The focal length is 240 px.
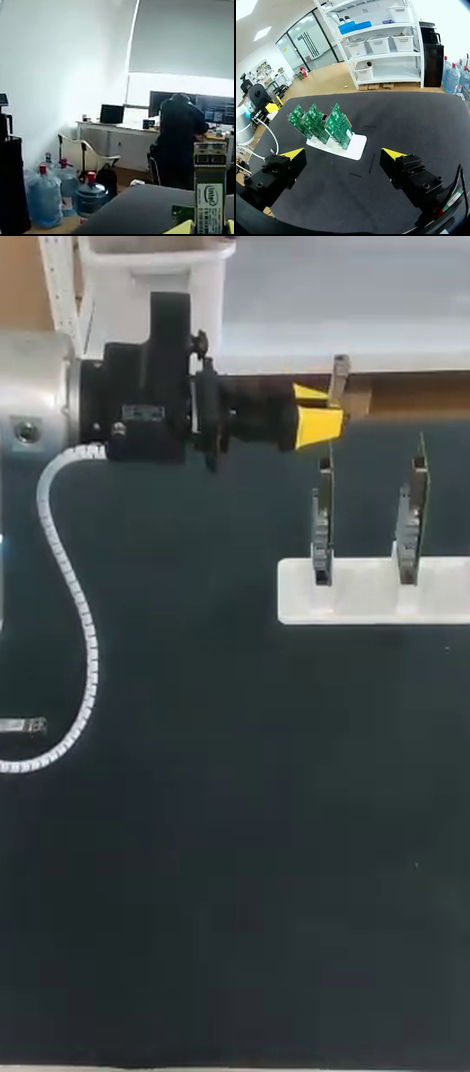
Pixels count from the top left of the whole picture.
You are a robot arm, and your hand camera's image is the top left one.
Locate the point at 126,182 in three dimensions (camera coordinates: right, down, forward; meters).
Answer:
(0.096, 0.819, 2.928)

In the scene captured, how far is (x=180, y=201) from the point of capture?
60.5cm

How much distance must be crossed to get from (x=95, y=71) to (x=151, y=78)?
780mm

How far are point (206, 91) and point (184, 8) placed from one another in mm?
1248

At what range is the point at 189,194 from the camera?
2.144 ft

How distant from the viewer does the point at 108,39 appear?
333.3cm

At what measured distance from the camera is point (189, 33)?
2.928 metres

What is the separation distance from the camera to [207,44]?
2810 mm

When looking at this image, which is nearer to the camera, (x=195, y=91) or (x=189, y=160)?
(x=189, y=160)

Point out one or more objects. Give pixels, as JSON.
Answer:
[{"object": "optical module", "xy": [209, 197]}]

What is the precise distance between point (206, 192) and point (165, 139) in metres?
1.856

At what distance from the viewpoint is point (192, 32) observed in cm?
290.6

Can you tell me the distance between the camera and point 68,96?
108.43 inches

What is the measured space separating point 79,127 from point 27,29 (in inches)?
53.84

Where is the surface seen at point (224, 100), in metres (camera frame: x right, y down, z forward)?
(1.257, -0.204, 2.557)

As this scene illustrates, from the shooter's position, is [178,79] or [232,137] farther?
[178,79]

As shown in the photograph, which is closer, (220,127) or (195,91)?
(220,127)

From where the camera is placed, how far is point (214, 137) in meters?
2.253
